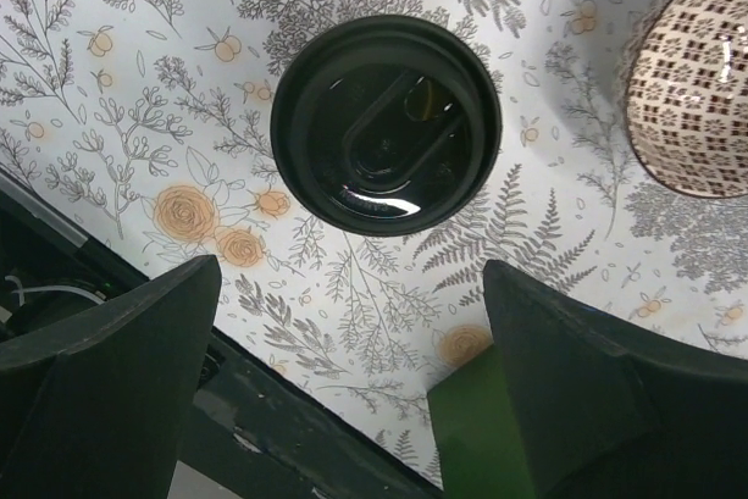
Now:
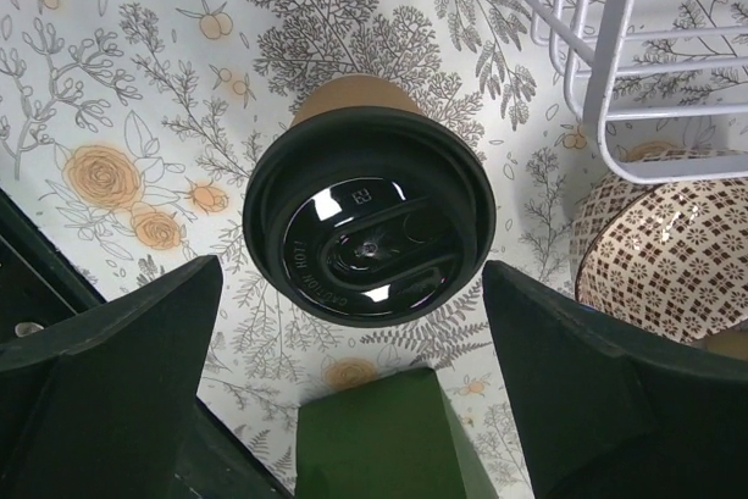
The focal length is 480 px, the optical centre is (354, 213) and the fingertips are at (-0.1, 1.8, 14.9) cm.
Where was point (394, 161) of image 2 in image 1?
[369, 50]
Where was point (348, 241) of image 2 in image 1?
[363, 142]
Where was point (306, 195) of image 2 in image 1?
[310, 110]
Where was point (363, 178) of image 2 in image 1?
[349, 74]
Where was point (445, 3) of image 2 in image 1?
out of view
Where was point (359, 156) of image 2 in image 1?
[339, 59]
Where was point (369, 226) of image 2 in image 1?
[374, 119]
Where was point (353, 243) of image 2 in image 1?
[370, 144]
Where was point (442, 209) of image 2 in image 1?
[425, 72]
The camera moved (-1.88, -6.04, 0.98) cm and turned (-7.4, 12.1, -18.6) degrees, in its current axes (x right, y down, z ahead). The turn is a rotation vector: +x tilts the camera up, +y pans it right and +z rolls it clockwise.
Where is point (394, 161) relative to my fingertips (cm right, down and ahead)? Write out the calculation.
Same point in image 1: (369, 50)
Lens distortion: small
With the camera's turn undone = (369, 50) rotated by (7.4, -12.1, 18.6) degrees = (332, -25)
Disparity in y = -25 − 161 = -186 px
Pixels from centre = -25 − 213 = -238 px
Depth = (focal length × move down − pixels from centre × move ahead) ÷ disparity = (480 × (-6.04) − (-238) × 0.98) ÷ (-186) = (-2899.2 − (-233.24)) ÷ (-186) = -2665.96 ÷ (-186) = 14.3 cm
Right of the camera = (x − centre x) × depth ÷ focal length = (394 − 354) × 14.3 ÷ 480 = 1.2 cm
Down from the camera = (y − centre y) × depth ÷ focal length = (161 − 213) × 14.3 ÷ 480 = -1.5 cm
From the fingertips = (right, down, depth) − fingertips = (1.2, -1.5, 14.3) − (-0.1, 1.8, 14.9) = (1.3, -3.3, -0.6) cm
If I closed now, would that point be between the fingertips? no
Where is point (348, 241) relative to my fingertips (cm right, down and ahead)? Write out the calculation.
Same point in image 1: (363, 142)
Lens distortion: small
With the camera's turn undone = (363, 142) rotated by (7.4, -12.1, 18.6) degrees = (295, 67)
Disparity in y = 67 − 241 = -174 px
Pixels from centre = 67 − 213 = -146 px
Depth = (focal length × move down − pixels from centre × move ahead) ÷ disparity = (480 × (-6.04) − (-146) × 0.98) ÷ (-174) = (-2899.2 − (-143.08)) ÷ (-174) = -2756.12 ÷ (-174) = 15.8 cm
Right of the camera = (x − centre x) × depth ÷ focal length = (348 − 354) × 15.8 ÷ 480 = -0.2 cm
Down from the camera = (y − centre y) × depth ÷ focal length = (241 − 213) × 15.8 ÷ 480 = 0.9 cm
From the fingertips = (right, down, depth) − fingertips = (-0.2, 0.9, 15.8) − (-0.1, 1.8, 14.9) = (-0.1, -0.9, 0.9) cm
If I closed now, would that point be between the fingertips? maybe
